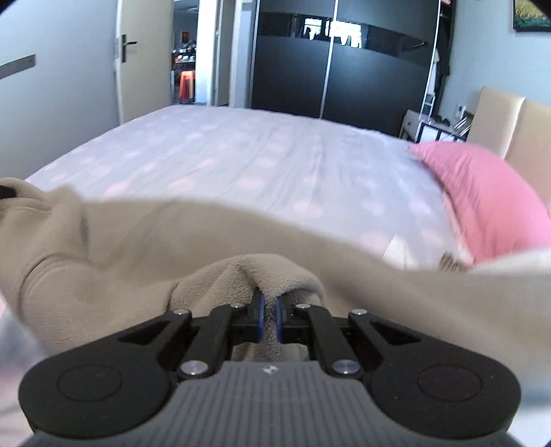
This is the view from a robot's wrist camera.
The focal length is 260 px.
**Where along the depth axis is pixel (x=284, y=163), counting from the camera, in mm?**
Roughly 804mm.

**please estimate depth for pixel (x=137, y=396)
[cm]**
The camera is 4.2cm from pixel (x=137, y=396).

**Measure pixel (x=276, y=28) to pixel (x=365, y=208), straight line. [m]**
I'd say 2.163m.

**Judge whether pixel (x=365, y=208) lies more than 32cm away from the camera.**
yes

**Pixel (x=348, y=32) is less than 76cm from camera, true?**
no

